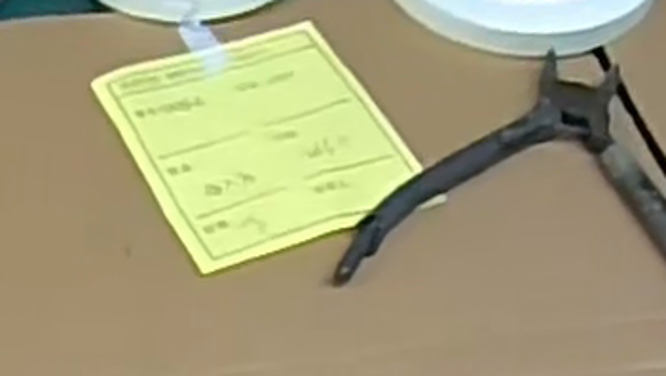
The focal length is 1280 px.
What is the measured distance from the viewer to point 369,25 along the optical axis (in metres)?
0.524

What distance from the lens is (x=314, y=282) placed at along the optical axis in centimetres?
42.7

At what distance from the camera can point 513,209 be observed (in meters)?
0.462

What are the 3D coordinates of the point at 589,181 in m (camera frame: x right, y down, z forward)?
(0.090, -0.002, 0.474)

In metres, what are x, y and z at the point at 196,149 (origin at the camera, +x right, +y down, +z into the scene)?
(-0.050, -0.014, 0.466)

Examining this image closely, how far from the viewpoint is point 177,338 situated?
40.5 cm

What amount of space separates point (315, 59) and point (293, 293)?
11.9cm

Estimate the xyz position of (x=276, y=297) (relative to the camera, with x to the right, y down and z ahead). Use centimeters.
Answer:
(-1.9, 3.6, 42.2)

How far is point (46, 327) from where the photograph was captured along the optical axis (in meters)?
0.404

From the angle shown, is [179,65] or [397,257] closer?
[397,257]

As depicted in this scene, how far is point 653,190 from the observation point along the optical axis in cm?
47.0

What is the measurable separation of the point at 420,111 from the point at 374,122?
0.019 metres

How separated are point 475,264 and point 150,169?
0.118 meters

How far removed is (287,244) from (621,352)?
114mm

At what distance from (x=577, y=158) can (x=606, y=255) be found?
0.044 m

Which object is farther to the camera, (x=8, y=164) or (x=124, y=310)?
(x=8, y=164)

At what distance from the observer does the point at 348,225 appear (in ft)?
1.455

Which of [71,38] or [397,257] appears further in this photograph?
[71,38]

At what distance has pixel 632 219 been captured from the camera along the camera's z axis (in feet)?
1.519

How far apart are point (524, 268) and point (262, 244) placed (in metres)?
0.089

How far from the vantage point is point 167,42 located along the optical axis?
0.505m
